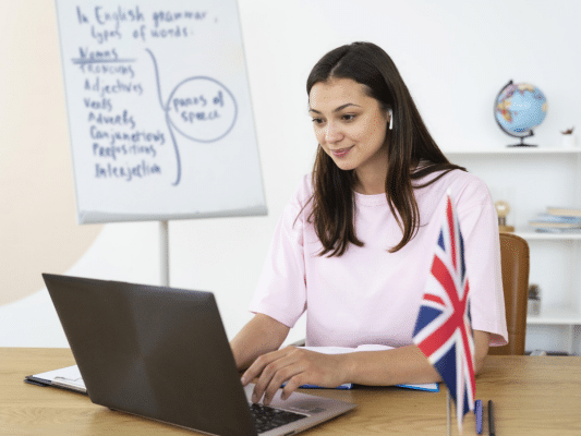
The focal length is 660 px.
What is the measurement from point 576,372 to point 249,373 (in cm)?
56

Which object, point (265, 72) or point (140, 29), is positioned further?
point (265, 72)

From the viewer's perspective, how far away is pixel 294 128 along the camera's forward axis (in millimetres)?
3204

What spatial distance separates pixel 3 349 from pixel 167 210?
116 cm

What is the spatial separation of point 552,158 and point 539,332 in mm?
819

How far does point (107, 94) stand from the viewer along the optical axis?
2.45m

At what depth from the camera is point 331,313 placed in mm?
1390

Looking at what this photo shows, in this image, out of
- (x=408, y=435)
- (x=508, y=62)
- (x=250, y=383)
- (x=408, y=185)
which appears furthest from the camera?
(x=508, y=62)

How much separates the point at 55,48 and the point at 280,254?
2.31 m

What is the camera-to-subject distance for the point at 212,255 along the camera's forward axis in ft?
10.8

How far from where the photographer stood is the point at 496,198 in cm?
303

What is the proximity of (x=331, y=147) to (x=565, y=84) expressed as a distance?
206 centimetres

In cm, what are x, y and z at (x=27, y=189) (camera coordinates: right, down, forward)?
(-130, -14, 331)

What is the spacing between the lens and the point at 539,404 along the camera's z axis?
3.10 ft

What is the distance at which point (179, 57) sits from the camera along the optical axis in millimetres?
2501

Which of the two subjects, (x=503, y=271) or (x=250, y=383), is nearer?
(x=250, y=383)

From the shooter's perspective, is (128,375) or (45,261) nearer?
(128,375)

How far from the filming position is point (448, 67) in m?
3.08

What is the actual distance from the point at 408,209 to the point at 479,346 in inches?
13.4

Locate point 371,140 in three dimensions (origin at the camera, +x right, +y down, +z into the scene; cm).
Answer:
(17, -16, 137)

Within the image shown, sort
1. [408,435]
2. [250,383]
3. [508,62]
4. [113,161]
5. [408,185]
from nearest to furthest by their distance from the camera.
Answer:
[408,435], [250,383], [408,185], [113,161], [508,62]

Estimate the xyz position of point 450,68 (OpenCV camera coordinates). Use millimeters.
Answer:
(748, -699, 3076)

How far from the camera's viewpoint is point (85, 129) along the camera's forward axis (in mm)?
2443
